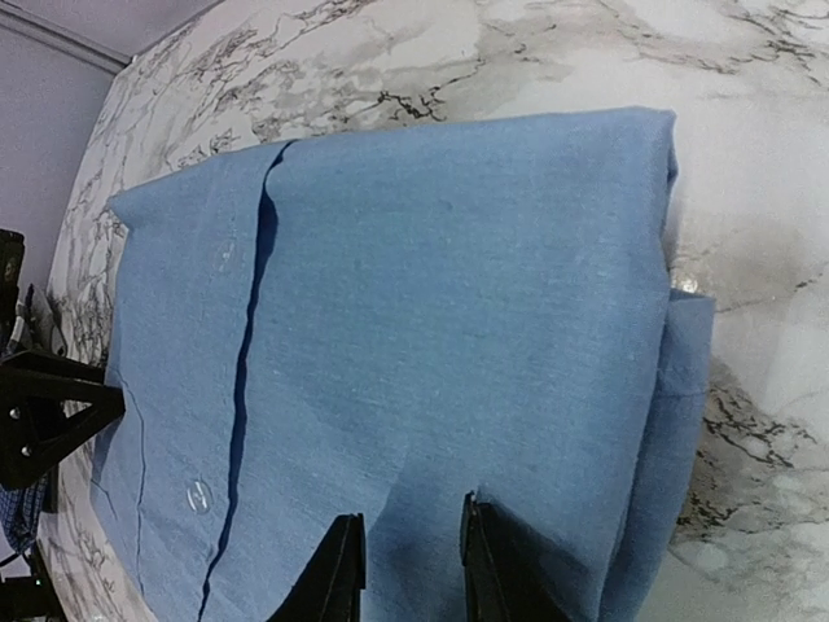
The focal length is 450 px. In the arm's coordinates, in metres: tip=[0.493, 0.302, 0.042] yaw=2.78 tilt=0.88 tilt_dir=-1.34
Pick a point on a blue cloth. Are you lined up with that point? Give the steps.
Blue cloth: pixel (447, 316)
Going straight down, the gripper lands at: (429, 525)
Offset right in the image ≈ 0.007 m
Offset up in the image ≈ 0.051 m
Image right, in the arm's axes = (cos(yaw), sin(yaw)) = (cos(2.78), sin(2.78)) = (-0.935, 0.354)
Image up, in the arm's axes = (-sin(yaw), cos(yaw)) = (-0.354, -0.935)
Move = offset right × image right + offset up × image up = 0.007 × (-0.935, 0.354) + 0.051 × (-0.354, -0.935) = (-0.025, -0.045) m
New position = tip + move = (0.493, 0.302) + (-0.025, -0.045) = (0.468, 0.257) m
Distance to move = √((-0.025)² + (-0.045)²) = 0.051 m
Lined up (within 0.02 m)? 0.051 ≥ 0.02, so no
